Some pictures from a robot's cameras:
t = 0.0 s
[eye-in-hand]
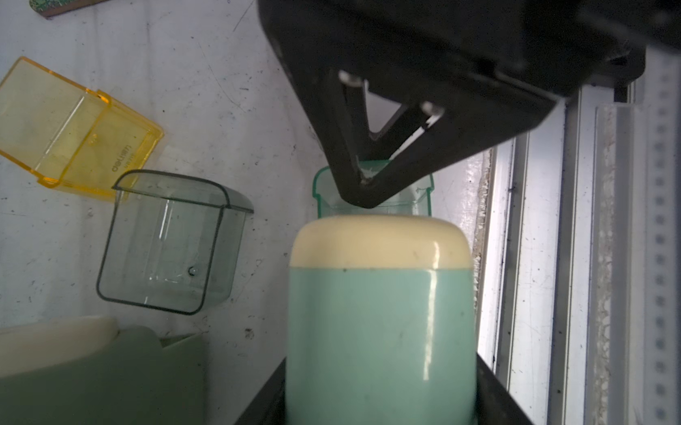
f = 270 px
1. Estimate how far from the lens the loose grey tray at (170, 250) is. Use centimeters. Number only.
15.8
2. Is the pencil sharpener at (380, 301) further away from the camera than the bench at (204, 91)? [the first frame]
No
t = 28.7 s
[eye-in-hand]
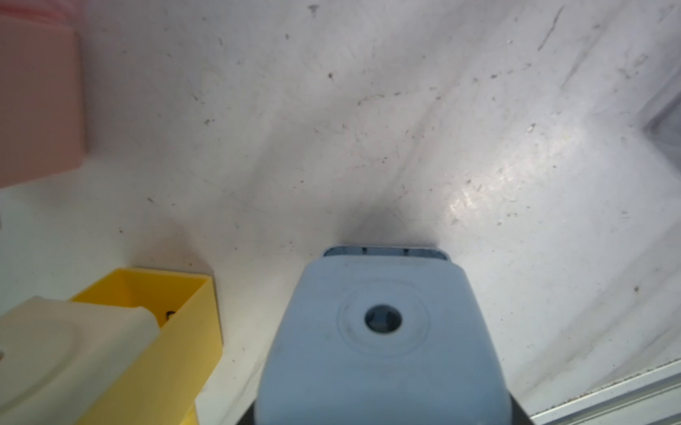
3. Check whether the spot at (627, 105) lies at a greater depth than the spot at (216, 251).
No
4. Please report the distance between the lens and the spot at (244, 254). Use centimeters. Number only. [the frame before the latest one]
15.5
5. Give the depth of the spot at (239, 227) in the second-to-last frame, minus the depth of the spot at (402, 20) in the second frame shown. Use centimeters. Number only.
5.7
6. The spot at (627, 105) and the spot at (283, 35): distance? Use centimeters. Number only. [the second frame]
12.5
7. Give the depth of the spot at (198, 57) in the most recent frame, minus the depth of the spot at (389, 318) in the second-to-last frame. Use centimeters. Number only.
4.0
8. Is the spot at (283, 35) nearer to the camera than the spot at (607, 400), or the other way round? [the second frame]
spot at (283, 35)
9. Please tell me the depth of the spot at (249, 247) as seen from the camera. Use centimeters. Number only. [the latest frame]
13.1
